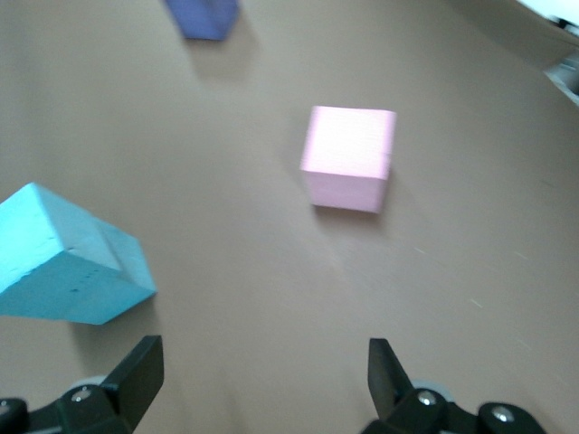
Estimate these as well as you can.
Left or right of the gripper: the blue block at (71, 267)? left
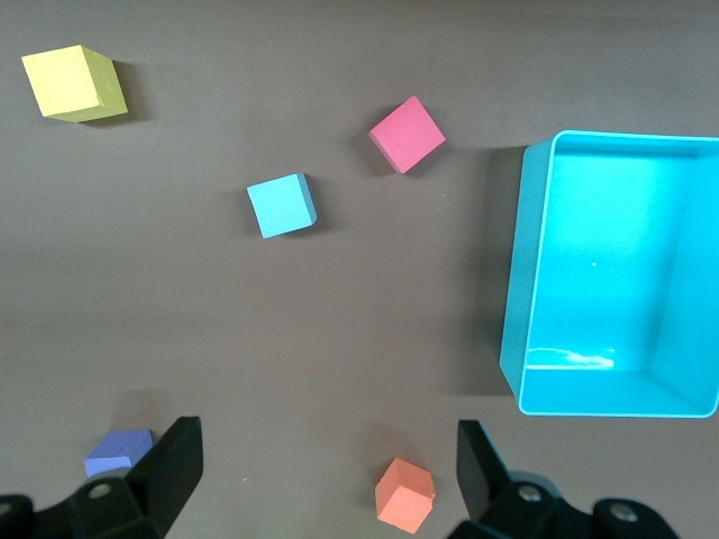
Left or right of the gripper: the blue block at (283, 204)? left
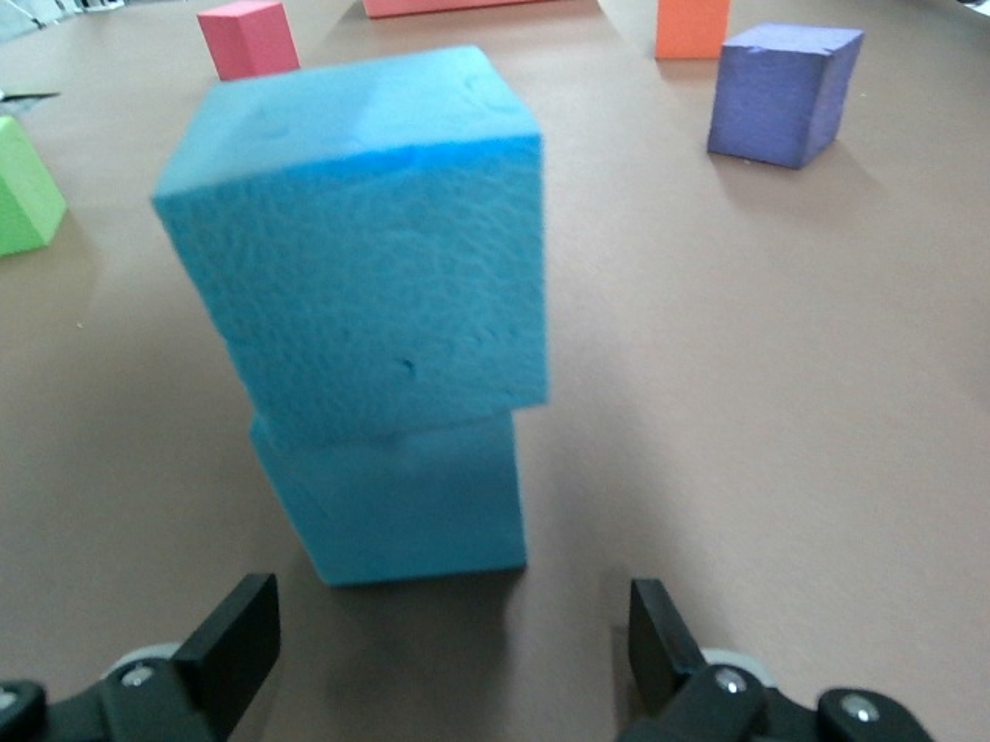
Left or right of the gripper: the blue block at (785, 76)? right
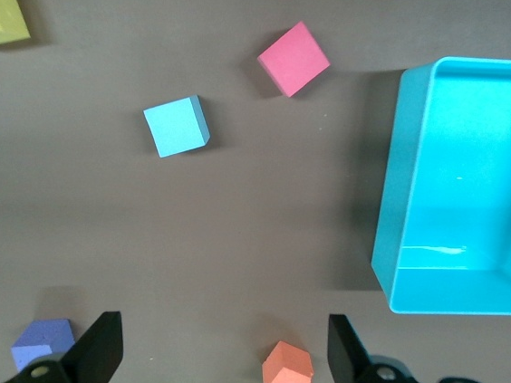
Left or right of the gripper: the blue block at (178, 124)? left
